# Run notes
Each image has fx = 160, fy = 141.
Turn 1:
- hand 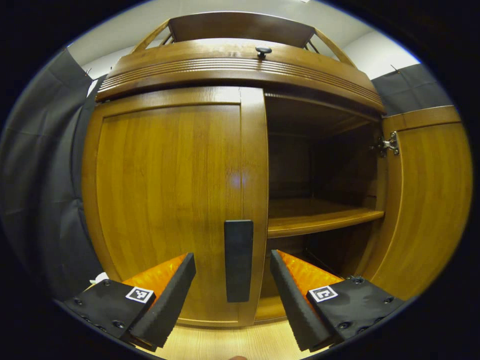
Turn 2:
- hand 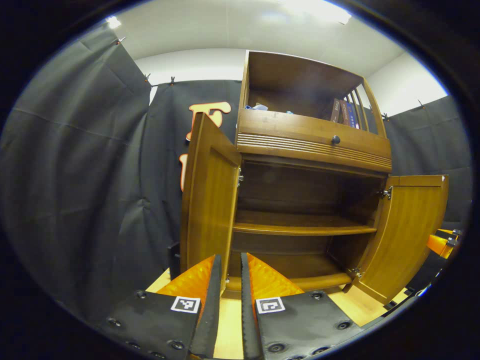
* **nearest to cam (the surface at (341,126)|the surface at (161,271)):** The surface at (341,126)
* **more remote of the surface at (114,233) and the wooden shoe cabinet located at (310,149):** The surface at (114,233)
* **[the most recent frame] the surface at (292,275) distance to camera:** 56.5 centimetres
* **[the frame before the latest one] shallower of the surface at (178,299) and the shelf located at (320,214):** The surface at (178,299)
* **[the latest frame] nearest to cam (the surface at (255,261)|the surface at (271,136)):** The surface at (255,261)
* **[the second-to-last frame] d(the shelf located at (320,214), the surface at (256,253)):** 15.7 centimetres
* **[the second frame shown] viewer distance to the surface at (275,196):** 74.5 centimetres
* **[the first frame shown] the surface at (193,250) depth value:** 19.0 centimetres
